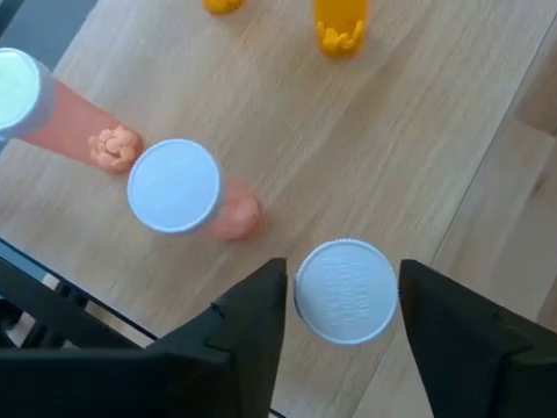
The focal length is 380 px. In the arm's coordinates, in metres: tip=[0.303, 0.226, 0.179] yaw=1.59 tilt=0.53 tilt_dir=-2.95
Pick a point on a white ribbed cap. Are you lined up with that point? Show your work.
White ribbed cap: pixel (7, 81)
Where the gripper would land: (350, 277)
Error right in the image ~ -0.100 m
Error up in the image ~ 0.057 m
Image right, in the arm's axes = (cos(yaw), sin(yaw)) = (cos(1.59), sin(1.59)) = (-0.019, 1.000)
Image up, in the arm's axes = (-sin(yaw), cos(yaw)) = (-1.000, -0.019)
Move = error right * image right + error up * image up = -0.100 * (-0.019, 1.000) + 0.057 * (-1.000, -0.019) = (-0.055, -0.101) m
New position = tip + move = (0.303, 0.226) + (-0.055, -0.101) = (0.248, 0.125) m
Length of the move = sqrt((-0.055)**2 + (-0.101)**2) = 0.115 m
Lined up (within 0.02 m)? 0.115 >= 0.02, so no
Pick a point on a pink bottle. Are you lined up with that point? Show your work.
Pink bottle: pixel (15, 102)
Where the gripper would land: (350, 277)
Error right in the image ~ -0.097 m
Error up in the image ~ 0.051 m
Image right, in the arm's axes = (cos(yaw), sin(yaw)) = (cos(1.59), sin(1.59)) = (-0.019, 1.000)
Image up, in the arm's axes = (-sin(yaw), cos(yaw)) = (-1.000, -0.019)
Move = error right * image right + error up * image up = -0.097 * (-0.019, 1.000) + 0.051 * (-1.000, -0.019) = (-0.049, -0.098) m
New position = tip + move = (0.303, 0.226) + (-0.049, -0.098) = (0.254, 0.128) m
Length of the move = sqrt((-0.049)**2 + (-0.098)**2) = 0.110 m
Lined up (within 0.02 m)? 0.110 >= 0.02, so no
